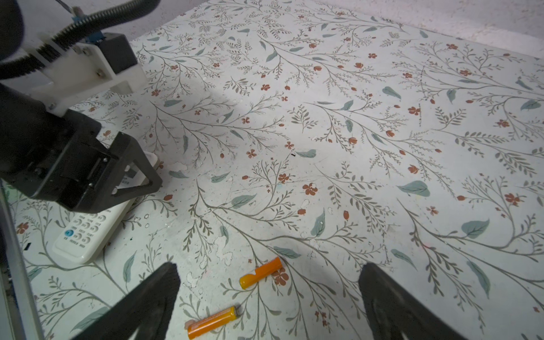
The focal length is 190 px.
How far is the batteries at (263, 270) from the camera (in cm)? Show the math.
Real size ≈ 4.3 cm
Edge pixels: (240, 284), (280, 261)
Size in the image = √((280 - 240)² + (284 - 261)²) = 46 px
Depth = focal length × real size / size in the image = 190 × 4.3 / 46 = 17.8 cm
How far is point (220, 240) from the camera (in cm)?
21.1
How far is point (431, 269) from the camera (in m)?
0.18
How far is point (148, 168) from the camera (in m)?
0.21
